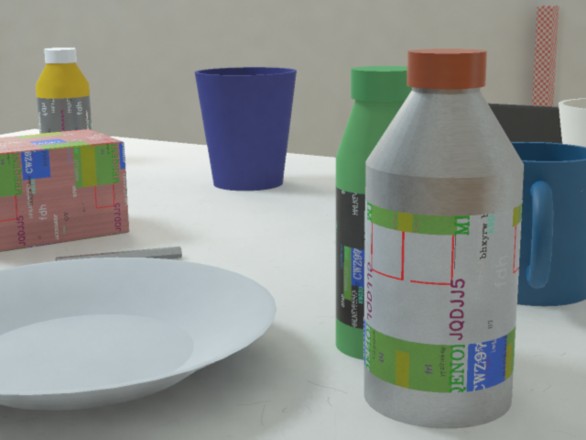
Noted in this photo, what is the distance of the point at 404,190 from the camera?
33.8cm

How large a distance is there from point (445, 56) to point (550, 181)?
0.16 meters

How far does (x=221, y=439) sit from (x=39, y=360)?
11.1 cm

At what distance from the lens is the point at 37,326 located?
45.7 cm

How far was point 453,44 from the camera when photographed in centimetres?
349.6

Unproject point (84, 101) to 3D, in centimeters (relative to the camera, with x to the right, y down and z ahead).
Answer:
(-20.5, -11.7, 90.4)

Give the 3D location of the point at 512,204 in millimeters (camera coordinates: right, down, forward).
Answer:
(82, -6, 344)

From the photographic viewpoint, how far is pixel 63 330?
1.482ft

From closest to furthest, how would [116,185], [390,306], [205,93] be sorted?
[390,306] → [116,185] → [205,93]

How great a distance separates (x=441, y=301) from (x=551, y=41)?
132.34 inches

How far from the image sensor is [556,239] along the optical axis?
482 millimetres

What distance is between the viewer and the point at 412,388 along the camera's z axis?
13.95 inches

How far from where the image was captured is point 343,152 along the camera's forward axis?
409 millimetres

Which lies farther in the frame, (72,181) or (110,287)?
(72,181)

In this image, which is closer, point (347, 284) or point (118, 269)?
point (347, 284)

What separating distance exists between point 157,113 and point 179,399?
9.732 ft

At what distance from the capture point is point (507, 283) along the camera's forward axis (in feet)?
1.15
